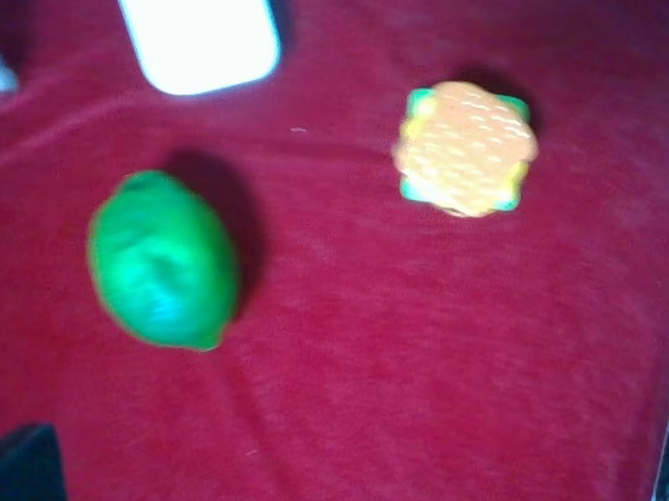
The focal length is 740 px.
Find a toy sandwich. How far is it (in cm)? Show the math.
Location: (464, 151)
Endpoints: (401, 129), (526, 170)
Apparent size = √((526 − 401)² + (170 − 129)²) = 132 px
Real size ≈ 6.1 cm
Depth = focal length × real size / apparent size = 740 × 6.1 / 132 = 34.2 cm
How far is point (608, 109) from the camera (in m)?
0.354
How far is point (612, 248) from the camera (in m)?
0.362
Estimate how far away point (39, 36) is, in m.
0.366
